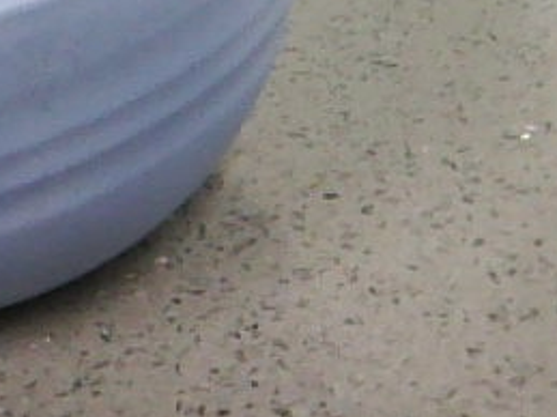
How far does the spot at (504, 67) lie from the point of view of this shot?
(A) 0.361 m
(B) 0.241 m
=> (B)
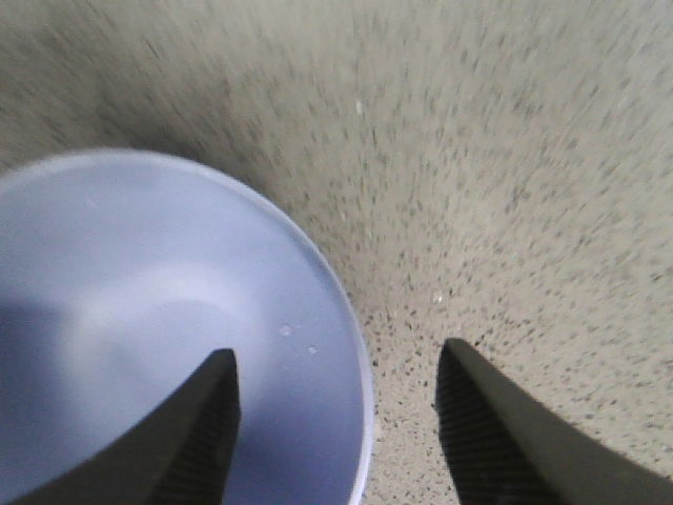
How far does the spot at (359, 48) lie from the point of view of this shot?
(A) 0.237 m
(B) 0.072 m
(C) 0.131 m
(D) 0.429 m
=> (A)
